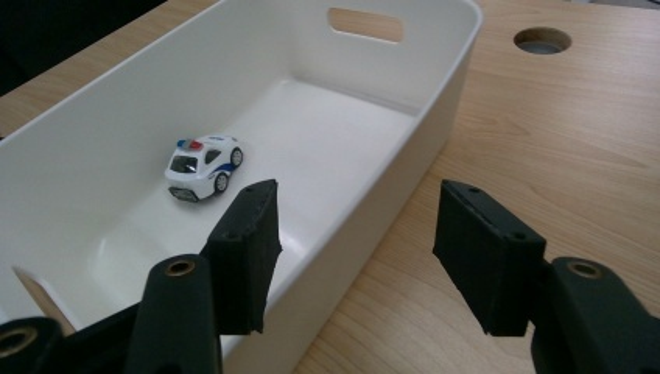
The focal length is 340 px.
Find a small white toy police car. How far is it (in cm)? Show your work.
Pixel: (207, 158)
Opposite edges: (165, 174), (240, 162)
Span in the image = √((240 - 165)² + (174 - 162)²) = 76 px
True span ≈ 5.7 cm
Depth = focal length · true span / span in the image = 340 · 5.7 / 76 = 25.5 cm
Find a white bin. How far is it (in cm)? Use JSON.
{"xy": [333, 98], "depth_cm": 31.6}
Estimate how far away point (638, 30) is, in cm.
31.1
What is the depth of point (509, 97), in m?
0.283
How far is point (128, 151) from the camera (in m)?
0.250
